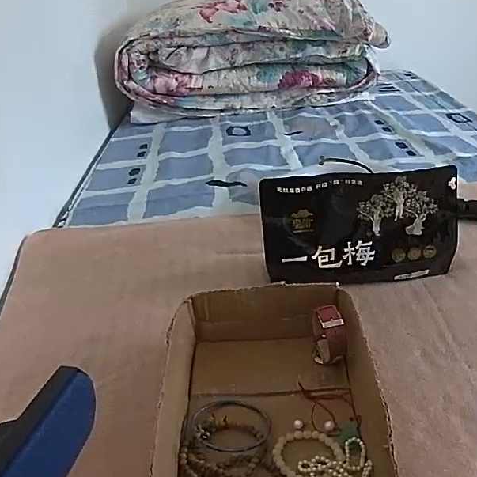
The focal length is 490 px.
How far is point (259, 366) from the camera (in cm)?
47.8
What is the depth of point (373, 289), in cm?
58.6
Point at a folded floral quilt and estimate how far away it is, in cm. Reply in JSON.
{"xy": [246, 50], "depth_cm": 123.0}
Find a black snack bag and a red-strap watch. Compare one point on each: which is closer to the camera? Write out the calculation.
Black snack bag: pixel (360, 236), depth ≈ 57.1 cm
Red-strap watch: pixel (331, 335), depth ≈ 44.2 cm
Comparison: 44.2 < 57.1
Closer: red-strap watch
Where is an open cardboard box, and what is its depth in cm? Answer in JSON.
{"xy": [167, 403], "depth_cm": 38.1}
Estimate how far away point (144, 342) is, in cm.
51.8
